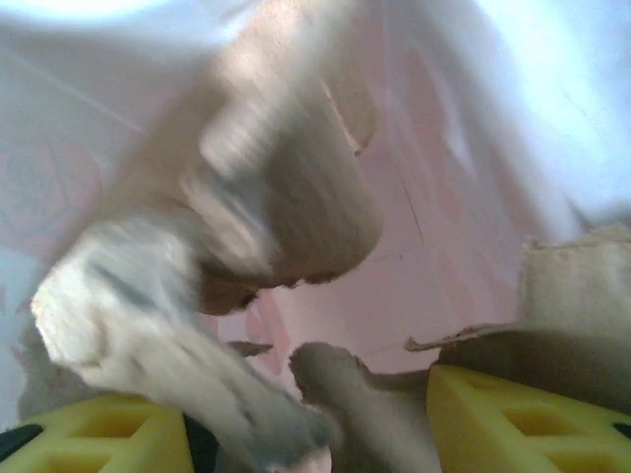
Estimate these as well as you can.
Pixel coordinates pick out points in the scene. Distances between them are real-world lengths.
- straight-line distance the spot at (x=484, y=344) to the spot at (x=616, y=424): 27 millimetres.
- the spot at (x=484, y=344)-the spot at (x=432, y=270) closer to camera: The spot at (x=484, y=344).
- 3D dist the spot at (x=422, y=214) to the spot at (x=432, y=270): 43 millimetres.
